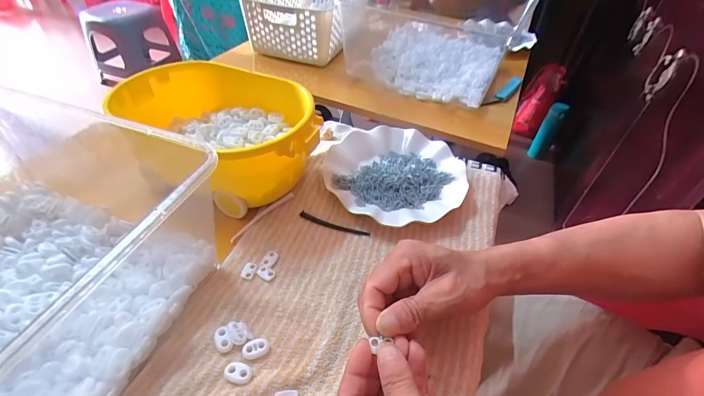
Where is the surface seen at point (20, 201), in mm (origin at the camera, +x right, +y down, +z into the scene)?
(-351, 4, 365)

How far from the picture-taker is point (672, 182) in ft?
1.602

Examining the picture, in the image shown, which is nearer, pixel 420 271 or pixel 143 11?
pixel 420 271

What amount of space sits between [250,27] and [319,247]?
525 millimetres

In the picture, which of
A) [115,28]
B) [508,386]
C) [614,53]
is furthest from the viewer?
[115,28]

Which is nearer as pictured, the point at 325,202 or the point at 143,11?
the point at 325,202

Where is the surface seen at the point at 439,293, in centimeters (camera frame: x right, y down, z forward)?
(6.9, 7.5, 27.1)

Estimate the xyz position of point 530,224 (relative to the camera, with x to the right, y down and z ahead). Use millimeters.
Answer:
(697, 105, 1351)

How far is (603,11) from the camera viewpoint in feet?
4.033

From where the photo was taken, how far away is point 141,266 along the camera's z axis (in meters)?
0.330

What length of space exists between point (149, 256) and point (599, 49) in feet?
5.255

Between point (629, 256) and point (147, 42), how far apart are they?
1.973m

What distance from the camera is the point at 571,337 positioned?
38.0 cm

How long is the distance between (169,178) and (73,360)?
0.214 meters

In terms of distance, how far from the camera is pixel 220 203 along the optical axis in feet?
1.293

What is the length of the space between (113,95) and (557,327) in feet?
1.879

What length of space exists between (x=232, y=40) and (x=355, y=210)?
1.061 meters

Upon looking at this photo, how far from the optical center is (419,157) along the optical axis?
1.597ft

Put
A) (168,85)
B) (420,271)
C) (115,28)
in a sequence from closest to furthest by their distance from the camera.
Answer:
(420,271) → (168,85) → (115,28)

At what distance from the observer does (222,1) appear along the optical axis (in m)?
1.066

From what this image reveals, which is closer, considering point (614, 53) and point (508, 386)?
point (508, 386)

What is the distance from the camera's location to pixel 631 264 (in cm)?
31.2

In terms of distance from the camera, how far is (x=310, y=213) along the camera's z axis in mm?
413
